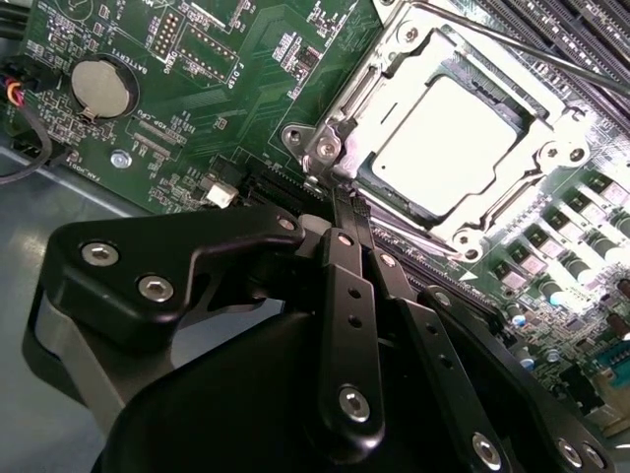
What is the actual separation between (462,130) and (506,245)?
6.3 cm

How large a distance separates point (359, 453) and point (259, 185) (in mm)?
108

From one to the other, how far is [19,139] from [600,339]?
0.28 meters

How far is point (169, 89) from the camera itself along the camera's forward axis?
0.14 m

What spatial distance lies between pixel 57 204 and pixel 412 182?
138 millimetres

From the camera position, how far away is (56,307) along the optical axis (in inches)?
2.79

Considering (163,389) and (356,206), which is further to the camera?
(356,206)

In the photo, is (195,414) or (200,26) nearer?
(195,414)

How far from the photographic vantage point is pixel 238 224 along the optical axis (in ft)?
0.34

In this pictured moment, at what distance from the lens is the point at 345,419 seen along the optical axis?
62 mm

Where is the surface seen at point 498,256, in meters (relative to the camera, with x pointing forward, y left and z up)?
(0.175, -0.083, -0.010)

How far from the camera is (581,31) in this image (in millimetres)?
126

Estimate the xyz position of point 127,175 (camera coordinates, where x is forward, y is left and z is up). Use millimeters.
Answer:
(158, 76, 23)

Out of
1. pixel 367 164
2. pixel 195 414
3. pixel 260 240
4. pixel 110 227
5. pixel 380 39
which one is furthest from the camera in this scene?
pixel 367 164

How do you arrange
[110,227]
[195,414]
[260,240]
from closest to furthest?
[195,414]
[110,227]
[260,240]

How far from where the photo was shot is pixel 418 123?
13.7 cm

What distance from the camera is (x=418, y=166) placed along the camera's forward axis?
0.14m

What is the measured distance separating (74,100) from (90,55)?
1.7 cm

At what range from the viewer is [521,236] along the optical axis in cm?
16.9

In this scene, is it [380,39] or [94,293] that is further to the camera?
[380,39]

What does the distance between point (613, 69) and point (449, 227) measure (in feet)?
0.25

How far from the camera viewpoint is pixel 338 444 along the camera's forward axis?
0.06 metres

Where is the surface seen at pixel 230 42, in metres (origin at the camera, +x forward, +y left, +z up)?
(0.133, 0.028, 0.065)
